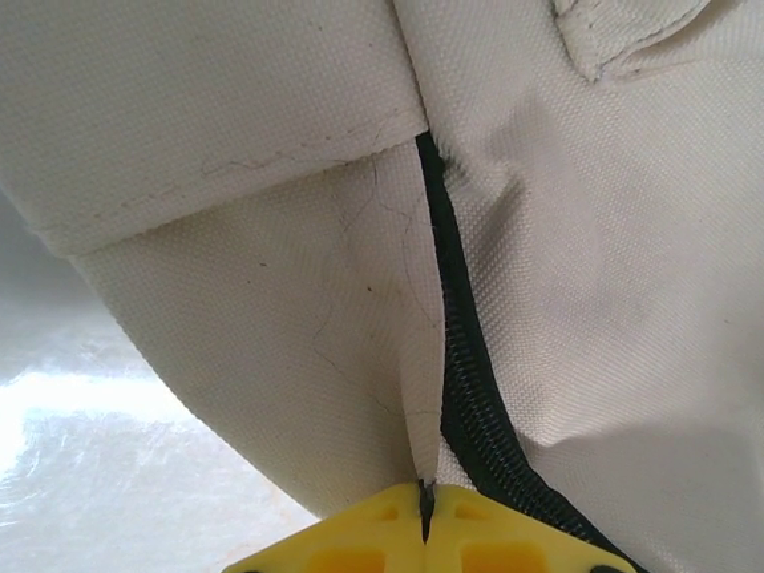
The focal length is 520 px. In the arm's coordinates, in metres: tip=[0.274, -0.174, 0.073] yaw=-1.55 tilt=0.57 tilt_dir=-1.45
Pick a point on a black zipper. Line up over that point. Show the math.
Black zipper: at (472, 399)
Where the gripper would land: (391, 468)
Gap right in the picture ≈ 0.016 m
Gap up in the picture ≈ 0.014 m
Picture right, in the arm's axes = (cos(yaw), sin(yaw)) = (cos(-1.55), sin(-1.55)) = (0.021, -1.000)
Picture up, in the arm's axes = (-sin(yaw), cos(yaw)) = (1.000, 0.021)
Move = gap right × picture right + gap up × picture up = 0.016 × (0.021, -1.000) + 0.014 × (1.000, 0.021) = (0.014, -0.016) m
Goal = tip + move = (0.274, -0.174) + (0.014, -0.016) = (0.288, -0.190) m
Length of the move = √(0.014² + (-0.016)²) = 0.021 m
Lined up before moving (within 0.02 m)? 0.021 ≥ 0.02, so no
